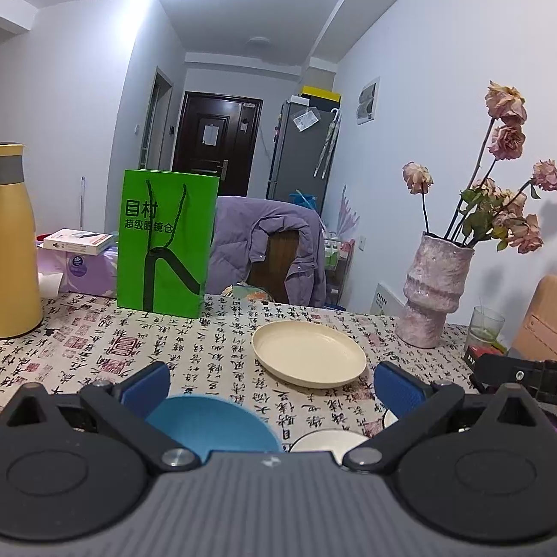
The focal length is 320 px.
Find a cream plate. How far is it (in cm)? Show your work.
Position in the image: (303, 352)
Opposite edges: (252, 342), (365, 367)
Apparent size = sqrt((365 - 252)**2 + (367 - 342)**2) = 116 px
Real size ~ 20.2 cm
Distance from the camera = focal length * real size / apparent size = 320 * 20.2 / 116 = 55.7 cm
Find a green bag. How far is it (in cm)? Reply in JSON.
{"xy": [168, 209], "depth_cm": 55.9}
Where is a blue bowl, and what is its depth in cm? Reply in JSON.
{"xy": [206, 424], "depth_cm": 31.2}
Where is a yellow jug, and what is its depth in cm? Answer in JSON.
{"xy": [1, 219], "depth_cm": 35.3}
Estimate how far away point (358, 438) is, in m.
0.310
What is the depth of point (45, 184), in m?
2.381
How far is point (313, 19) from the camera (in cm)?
242.7
